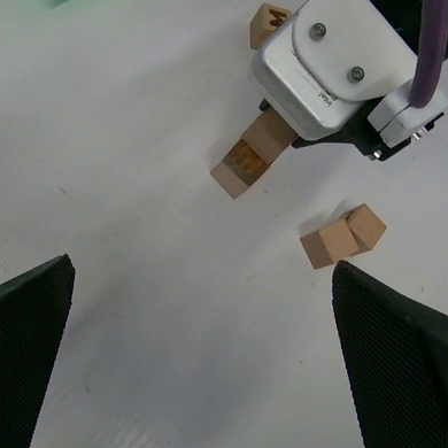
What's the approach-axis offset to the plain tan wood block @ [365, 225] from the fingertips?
That'd be 154 millimeters.
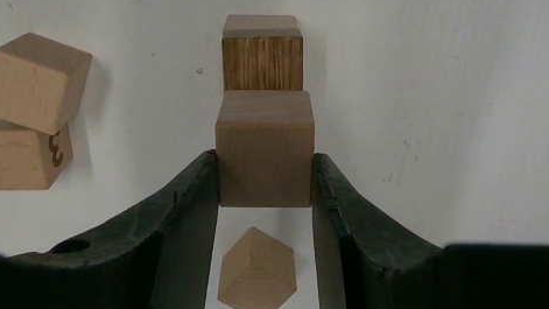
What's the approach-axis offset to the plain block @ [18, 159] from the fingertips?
That'd be 26 millimeters.
